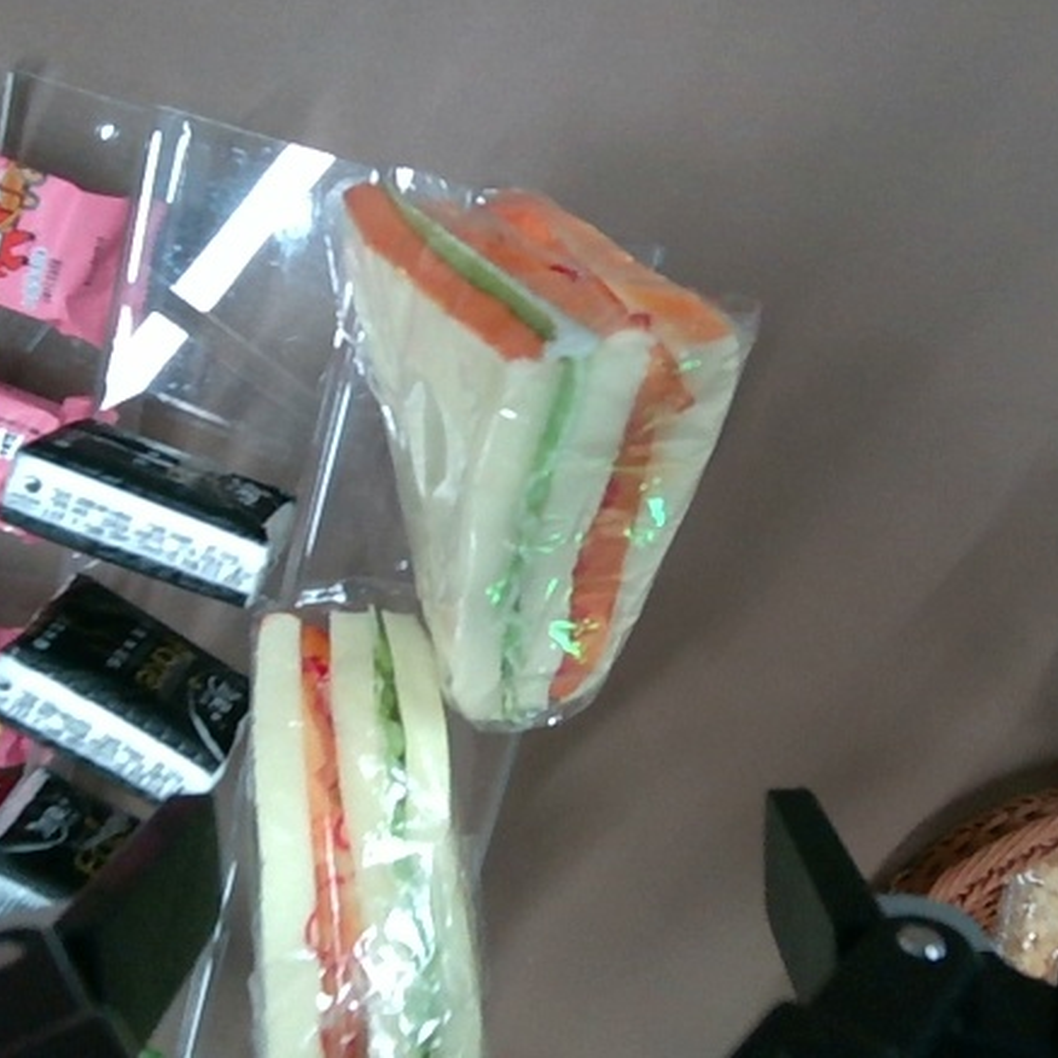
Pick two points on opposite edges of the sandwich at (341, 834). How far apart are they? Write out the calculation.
Physical size: about 4.8 cm
Edge pixels: (256, 836), (452, 833)
Apparent size = sqrt((452 - 256)^2 + (836 - 833)^2) = 196 px
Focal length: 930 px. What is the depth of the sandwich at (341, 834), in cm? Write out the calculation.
Depth = focal length * physical size / apparent size = 930 * 4.8 / 196 = 22.8 cm
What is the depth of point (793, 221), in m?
0.406
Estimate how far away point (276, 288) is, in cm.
38.9
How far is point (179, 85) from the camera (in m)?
0.370
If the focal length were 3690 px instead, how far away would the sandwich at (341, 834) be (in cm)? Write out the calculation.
Depth = focal length * physical size / apparent size = 3690 * 4.8 / 196 = 90.4 cm
